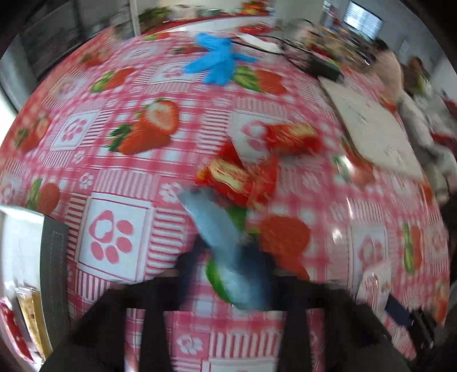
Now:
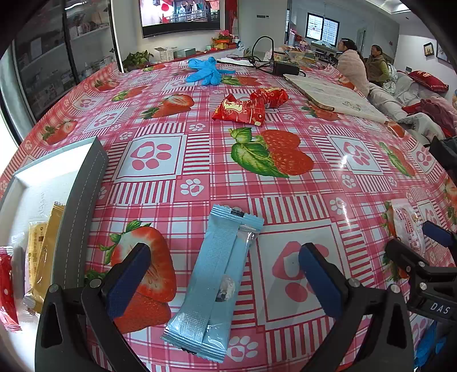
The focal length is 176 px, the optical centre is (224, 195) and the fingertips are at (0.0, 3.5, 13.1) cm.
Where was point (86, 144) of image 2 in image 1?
[38, 218]
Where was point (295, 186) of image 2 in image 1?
[270, 323]
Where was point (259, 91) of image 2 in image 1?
[279, 129]
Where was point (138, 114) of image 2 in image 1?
[106, 135]
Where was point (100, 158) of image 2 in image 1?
[57, 238]
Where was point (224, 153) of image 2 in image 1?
[198, 263]
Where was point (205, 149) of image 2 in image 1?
[175, 249]
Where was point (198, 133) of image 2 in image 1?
[170, 210]
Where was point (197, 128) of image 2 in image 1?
[171, 195]
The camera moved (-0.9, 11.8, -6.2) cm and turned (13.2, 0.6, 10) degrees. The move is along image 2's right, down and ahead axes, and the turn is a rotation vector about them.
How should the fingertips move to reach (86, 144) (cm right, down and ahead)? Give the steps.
Match in image 1: (38, 218)
Lens distortion: too large to triangulate
Depth by eye: about 13.6 cm
Right of the camera: about -14.3 cm
Down from the camera: about -5.2 cm
From the fingertips = (right, down, depth) - fingertips = (-14.3, -5.2, 13.6) - (0.0, 3.5, 13.1) = (-14.3, -8.7, 0.5) cm
Is that point where the fingertips would close? no
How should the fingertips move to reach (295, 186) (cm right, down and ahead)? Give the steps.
Match in image 1: (270, 323)
Lens distortion: too large to triangulate
Depth by eye: about 14.3 cm
Right of the camera: about 6.1 cm
Down from the camera: about -0.8 cm
From the fingertips = (right, down, depth) - fingertips = (6.1, -0.8, 14.3) - (0.0, 3.5, 13.1) = (6.1, -4.3, 1.2) cm
Is that point where the fingertips would close? no
